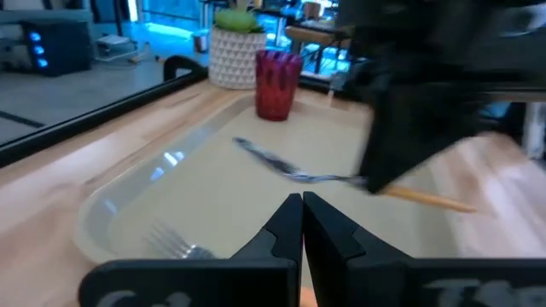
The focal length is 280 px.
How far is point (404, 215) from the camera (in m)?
0.337
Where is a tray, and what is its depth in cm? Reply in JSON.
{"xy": [200, 188], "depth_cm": 32.6}
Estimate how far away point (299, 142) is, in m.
0.462
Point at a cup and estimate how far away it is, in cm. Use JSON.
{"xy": [279, 65], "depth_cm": 46.1}
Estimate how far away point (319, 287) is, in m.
0.081
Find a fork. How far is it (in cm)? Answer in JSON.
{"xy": [165, 240], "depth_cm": 25.7}
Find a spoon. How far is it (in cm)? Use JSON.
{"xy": [270, 159], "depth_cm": 40.4}
